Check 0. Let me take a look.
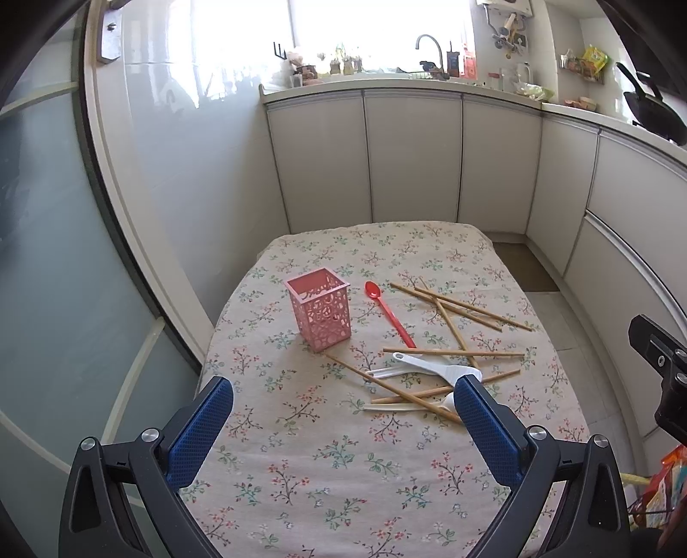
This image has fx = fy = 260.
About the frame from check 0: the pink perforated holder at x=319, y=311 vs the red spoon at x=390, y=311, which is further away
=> The red spoon.
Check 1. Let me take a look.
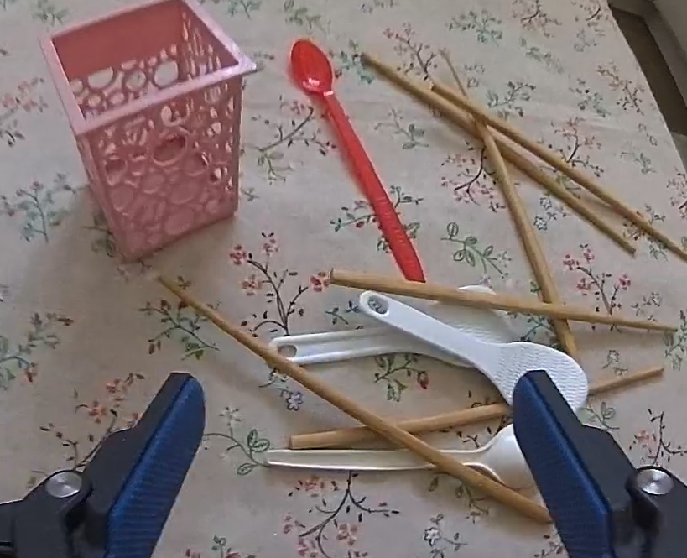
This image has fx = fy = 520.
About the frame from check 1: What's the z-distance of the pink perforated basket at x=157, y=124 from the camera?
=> 19.2 centimetres.
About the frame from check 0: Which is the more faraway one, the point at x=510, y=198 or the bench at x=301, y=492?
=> The point at x=510, y=198.
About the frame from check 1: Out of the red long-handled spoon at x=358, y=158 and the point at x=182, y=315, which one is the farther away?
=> The red long-handled spoon at x=358, y=158.
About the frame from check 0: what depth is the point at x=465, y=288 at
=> 50.2 centimetres.
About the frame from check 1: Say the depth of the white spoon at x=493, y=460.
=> 24.7 centimetres.
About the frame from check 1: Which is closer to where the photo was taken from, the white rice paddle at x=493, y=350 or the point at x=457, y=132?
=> The white rice paddle at x=493, y=350.
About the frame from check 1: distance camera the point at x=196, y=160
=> 23.1 centimetres.
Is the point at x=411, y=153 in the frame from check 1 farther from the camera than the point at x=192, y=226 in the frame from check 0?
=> No.
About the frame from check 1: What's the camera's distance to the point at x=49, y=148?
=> 27.5 centimetres.
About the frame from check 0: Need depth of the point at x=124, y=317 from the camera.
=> 25.8 centimetres.
